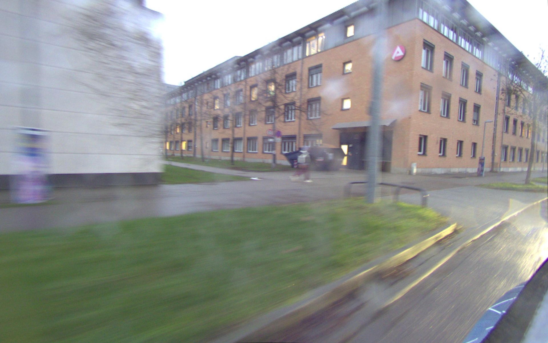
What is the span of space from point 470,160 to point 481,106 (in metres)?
5.89

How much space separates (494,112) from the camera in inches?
1242

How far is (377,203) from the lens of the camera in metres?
7.28

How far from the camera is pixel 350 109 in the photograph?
25.2 m

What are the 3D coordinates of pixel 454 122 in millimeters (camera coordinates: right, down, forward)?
(16444, -3920, 25283)

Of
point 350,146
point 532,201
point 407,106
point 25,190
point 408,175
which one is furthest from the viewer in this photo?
point 350,146

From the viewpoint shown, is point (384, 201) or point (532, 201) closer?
point (384, 201)

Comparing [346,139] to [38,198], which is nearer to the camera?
[38,198]

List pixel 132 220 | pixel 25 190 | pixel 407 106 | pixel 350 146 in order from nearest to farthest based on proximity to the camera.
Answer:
pixel 25 190 < pixel 132 220 < pixel 407 106 < pixel 350 146

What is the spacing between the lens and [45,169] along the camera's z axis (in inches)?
265

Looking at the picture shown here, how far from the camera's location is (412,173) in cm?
2123

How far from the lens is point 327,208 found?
20.5 feet

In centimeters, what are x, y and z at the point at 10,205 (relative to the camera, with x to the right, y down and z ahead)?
(-538, 75, 587)

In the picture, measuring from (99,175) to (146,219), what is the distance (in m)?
2.05

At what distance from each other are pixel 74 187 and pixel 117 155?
150 cm

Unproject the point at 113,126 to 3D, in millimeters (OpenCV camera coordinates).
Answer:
(-5100, -1299, 9196)

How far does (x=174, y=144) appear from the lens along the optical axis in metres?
63.2

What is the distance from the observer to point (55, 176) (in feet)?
27.5

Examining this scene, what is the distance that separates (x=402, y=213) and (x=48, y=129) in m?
9.71

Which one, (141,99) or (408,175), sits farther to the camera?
(408,175)

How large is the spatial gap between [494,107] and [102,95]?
37805 millimetres

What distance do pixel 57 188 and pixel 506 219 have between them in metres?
12.2

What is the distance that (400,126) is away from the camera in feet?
70.4
